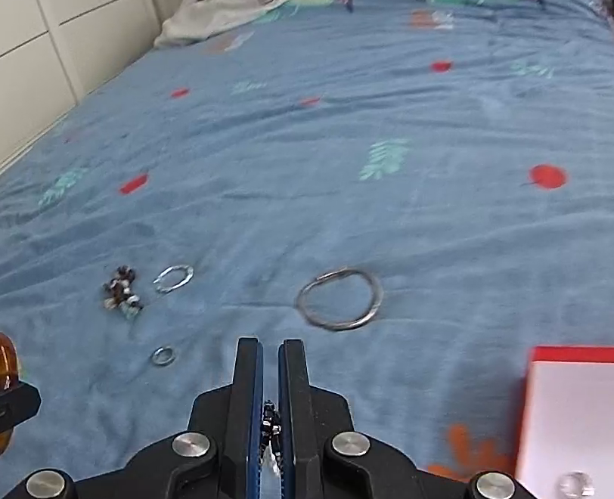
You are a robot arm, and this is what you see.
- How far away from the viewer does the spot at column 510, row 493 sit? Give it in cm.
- approximately 7 cm
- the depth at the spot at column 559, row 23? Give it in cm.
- approximately 93 cm
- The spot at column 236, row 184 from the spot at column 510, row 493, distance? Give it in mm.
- approximately 543 mm
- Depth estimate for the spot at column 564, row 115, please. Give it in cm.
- approximately 58 cm
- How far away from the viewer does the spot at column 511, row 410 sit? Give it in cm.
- approximately 29 cm
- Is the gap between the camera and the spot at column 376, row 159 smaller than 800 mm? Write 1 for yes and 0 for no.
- 1
